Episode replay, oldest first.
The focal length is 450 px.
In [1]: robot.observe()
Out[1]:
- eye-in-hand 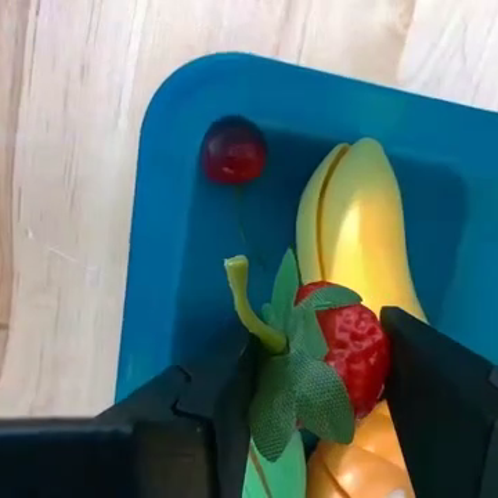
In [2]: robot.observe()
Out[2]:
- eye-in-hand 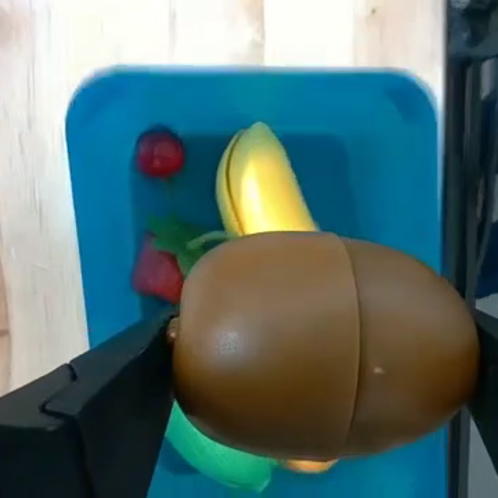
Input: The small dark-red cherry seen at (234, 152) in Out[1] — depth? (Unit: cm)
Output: 13.7 cm
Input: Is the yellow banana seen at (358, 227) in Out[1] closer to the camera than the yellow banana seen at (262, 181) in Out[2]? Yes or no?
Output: yes
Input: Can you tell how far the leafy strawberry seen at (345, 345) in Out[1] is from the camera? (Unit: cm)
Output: 8.8 cm
